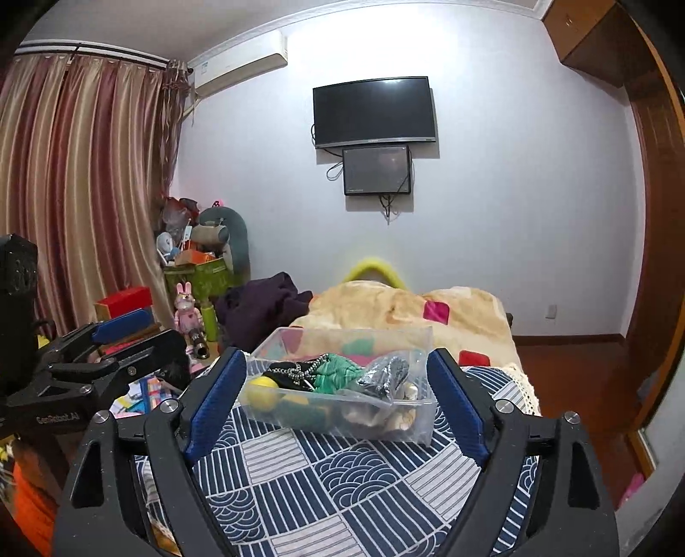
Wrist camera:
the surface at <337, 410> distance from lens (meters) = 0.27
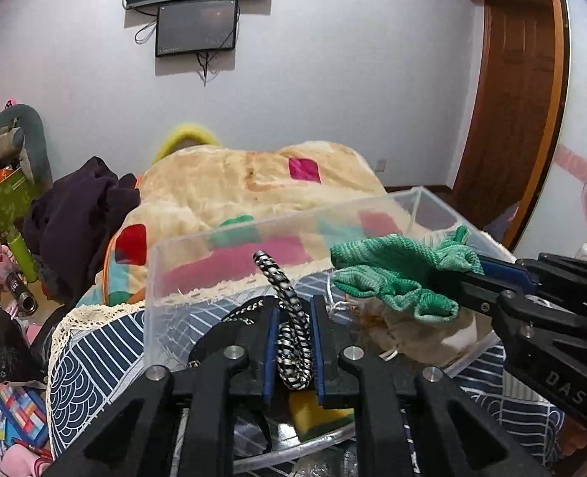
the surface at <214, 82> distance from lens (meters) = 1.11
